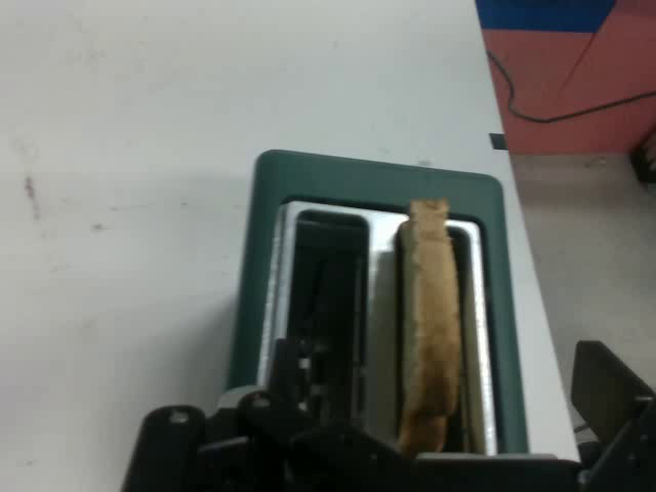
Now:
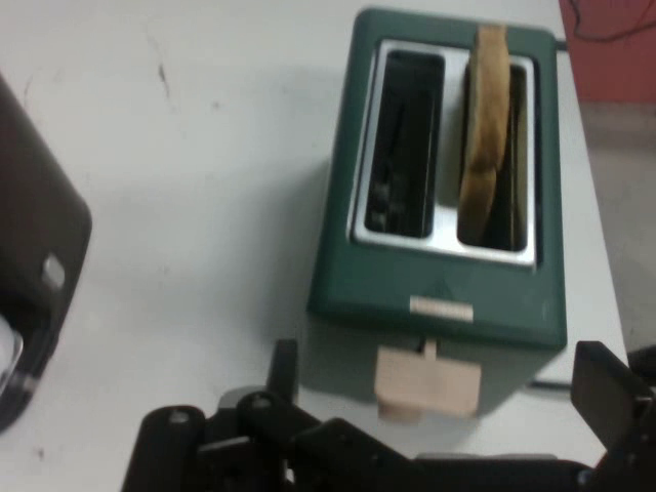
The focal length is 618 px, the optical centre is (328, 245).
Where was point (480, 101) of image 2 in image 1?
[419, 334]
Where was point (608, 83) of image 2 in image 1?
[540, 137]
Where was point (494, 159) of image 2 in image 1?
[443, 409]
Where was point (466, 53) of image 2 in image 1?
[398, 214]
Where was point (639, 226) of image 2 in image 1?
[577, 285]
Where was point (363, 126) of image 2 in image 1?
[265, 326]
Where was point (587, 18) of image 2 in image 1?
[518, 76]
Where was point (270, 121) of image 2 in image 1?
[166, 246]
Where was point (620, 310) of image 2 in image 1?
[564, 378]
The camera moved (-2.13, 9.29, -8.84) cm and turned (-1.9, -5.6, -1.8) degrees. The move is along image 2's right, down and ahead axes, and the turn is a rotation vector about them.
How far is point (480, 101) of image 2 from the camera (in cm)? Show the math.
Same point in image 1: (419, 334)
Lens distortion: small
Without the rotation = (419, 334) rotated by (1.9, 5.6, 1.8) degrees = (479, 318)
Parallax in y = 318 - 101 = 217 px
Pixels from centre = 318 - 245 = 73 px
Depth = (focal length * move down - pixels from centre * move ahead) / parallax = (618 * 9.29 - 73 * (-8.84)) / 217 = (5741.22 - (-645.32)) / 217 = 6386.54 / 217 = 29.4 cm
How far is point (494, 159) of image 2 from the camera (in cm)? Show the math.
Same point in image 1: (443, 409)
Lens distortion: small
Without the rotation = (443, 409) rotated by (1.9, 5.6, 1.8) degrees = (501, 395)
Parallax in y = 395 - 159 = 236 px
Pixels from centre = 395 - 245 = 150 px
Depth = (focal length * move down - pixels from centre * move ahead) / parallax = (618 * 9.29 - 150 * (-8.84)) / 236 = (5741.22 - (-1326)) / 236 = 7067.22 / 236 = 29.9 cm
